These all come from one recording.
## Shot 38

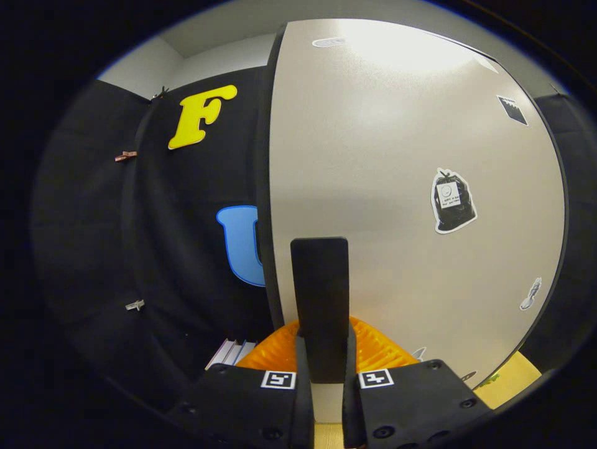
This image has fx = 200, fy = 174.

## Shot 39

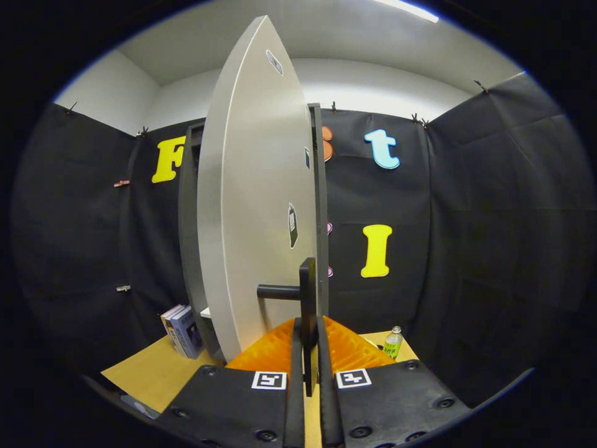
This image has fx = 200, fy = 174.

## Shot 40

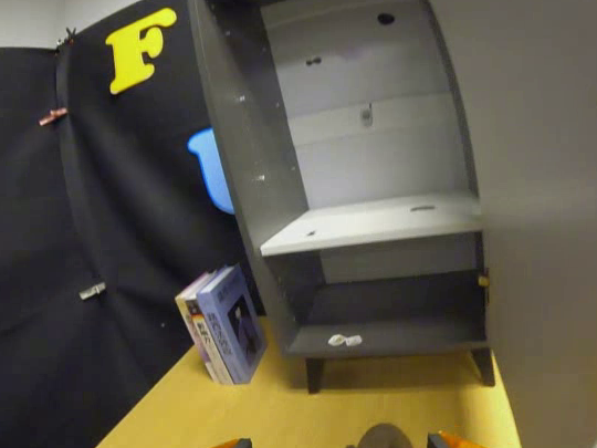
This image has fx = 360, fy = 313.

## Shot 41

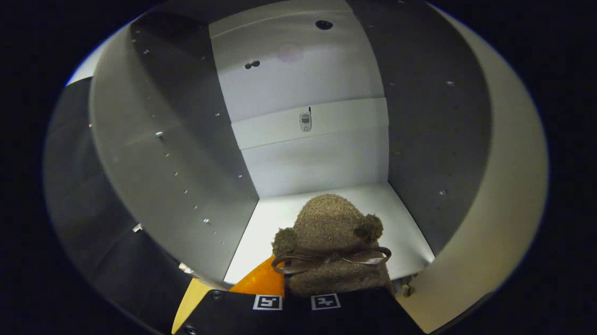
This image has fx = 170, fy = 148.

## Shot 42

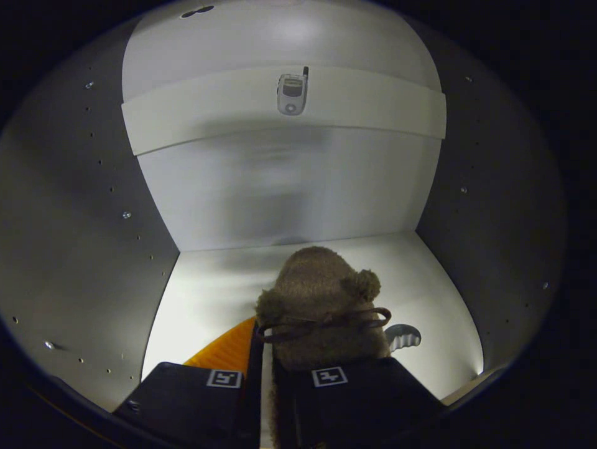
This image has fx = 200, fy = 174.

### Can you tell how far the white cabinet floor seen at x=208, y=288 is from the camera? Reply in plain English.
About 0.201 m from the camera.

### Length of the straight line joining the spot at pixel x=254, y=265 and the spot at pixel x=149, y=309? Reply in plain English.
Just about 0.137 m.

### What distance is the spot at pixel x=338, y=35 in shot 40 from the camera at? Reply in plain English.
Depth: 0.685 m.

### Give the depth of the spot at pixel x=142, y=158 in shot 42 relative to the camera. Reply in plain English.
Looks like 0.151 m.

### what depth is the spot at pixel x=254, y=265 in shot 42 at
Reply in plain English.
The camera is 0.230 m from the spot at pixel x=254, y=265 in shot 42.

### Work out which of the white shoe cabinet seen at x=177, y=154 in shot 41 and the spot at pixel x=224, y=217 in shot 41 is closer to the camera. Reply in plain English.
The white shoe cabinet seen at x=177, y=154 in shot 41 is closest.

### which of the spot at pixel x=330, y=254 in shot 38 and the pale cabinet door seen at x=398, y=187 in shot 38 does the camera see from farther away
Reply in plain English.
The pale cabinet door seen at x=398, y=187 in shot 38 sits farther back.

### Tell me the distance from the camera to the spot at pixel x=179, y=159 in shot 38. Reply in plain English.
Looks like 0.611 m.

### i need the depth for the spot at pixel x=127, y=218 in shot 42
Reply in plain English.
I'd estimate 0.144 m.

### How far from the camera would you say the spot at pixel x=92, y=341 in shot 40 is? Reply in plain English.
I'd estimate 0.897 m.

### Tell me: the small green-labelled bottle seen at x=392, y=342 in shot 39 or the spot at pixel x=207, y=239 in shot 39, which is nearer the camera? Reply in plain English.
The spot at pixel x=207, y=239 in shot 39 is nearer.

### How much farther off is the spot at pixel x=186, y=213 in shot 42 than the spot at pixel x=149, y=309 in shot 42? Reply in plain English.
Roughly 0.054 m.

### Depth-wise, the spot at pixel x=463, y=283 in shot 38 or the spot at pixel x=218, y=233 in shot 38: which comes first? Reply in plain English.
Pretty sure it's the spot at pixel x=463, y=283 in shot 38.

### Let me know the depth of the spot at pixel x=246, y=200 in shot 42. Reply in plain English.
0.208 m from the camera.

